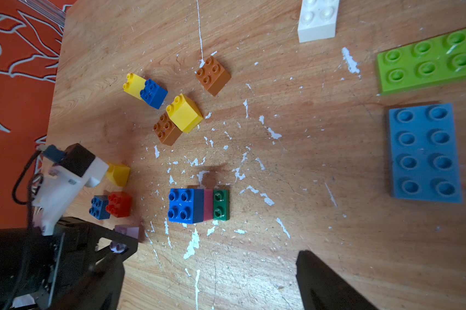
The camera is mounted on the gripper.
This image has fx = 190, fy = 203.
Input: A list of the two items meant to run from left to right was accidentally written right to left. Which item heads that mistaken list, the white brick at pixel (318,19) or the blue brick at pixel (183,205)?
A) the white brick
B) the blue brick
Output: A)
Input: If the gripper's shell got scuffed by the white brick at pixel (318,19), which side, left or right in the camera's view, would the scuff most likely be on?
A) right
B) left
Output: A)
